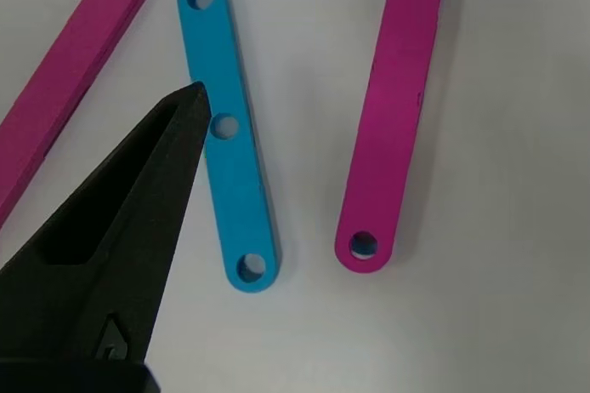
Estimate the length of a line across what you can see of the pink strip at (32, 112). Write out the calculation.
True size ≈ 2.0 cm
Edges: (15, 101), (60, 130)
Size in pixels = √((60 - 15)² + (130 - 101)²) = 54 px
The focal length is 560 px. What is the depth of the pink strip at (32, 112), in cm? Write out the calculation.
Depth = focal length × true size / size in pixels = 560 × 2.0 / 54 = 20.7 cm
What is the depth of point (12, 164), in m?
0.198
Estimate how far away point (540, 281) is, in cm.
19.0
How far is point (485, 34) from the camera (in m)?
0.207
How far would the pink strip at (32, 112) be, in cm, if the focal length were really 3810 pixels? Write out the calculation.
Depth = focal length × true size / size in pixels = 3810 × 2.0 / 54 = 141.1 cm
